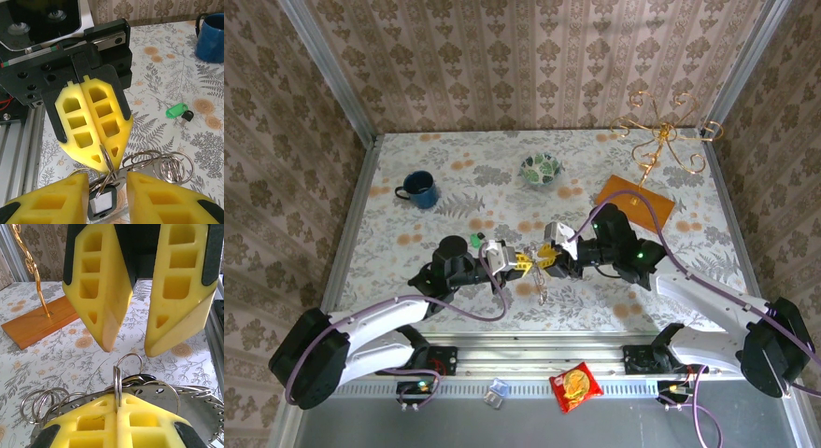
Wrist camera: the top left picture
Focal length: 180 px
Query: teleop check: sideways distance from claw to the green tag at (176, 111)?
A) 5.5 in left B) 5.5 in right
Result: B
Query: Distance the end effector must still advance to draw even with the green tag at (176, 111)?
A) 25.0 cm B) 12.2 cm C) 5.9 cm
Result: A
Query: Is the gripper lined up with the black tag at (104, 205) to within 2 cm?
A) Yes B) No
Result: B
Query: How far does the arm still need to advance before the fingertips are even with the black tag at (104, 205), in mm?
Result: 11 mm
